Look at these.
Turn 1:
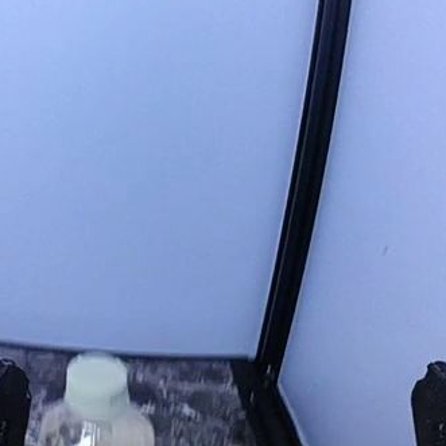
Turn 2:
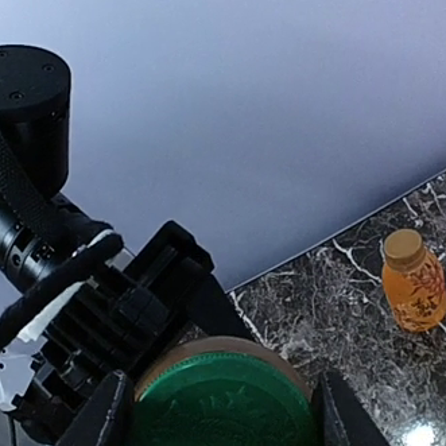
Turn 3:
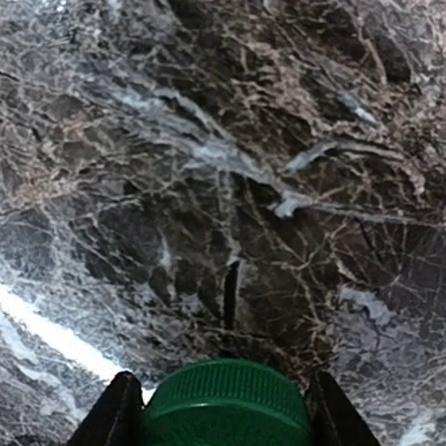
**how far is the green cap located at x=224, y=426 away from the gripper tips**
About 2.0 cm.

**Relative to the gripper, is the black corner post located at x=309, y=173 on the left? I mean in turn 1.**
No.

